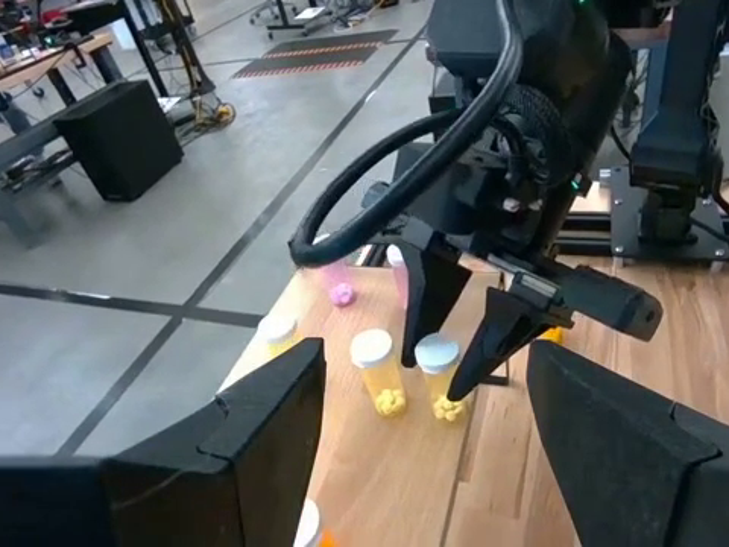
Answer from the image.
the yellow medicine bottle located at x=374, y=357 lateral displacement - Left by 2.1cm
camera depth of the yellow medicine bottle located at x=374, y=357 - 29.7cm
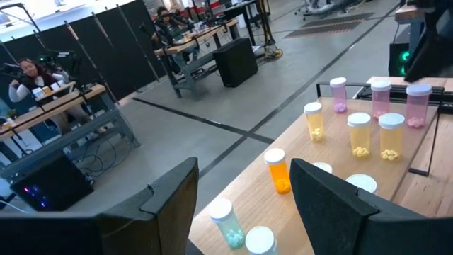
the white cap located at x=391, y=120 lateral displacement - Right by 18.6cm
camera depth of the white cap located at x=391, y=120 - 27.4cm
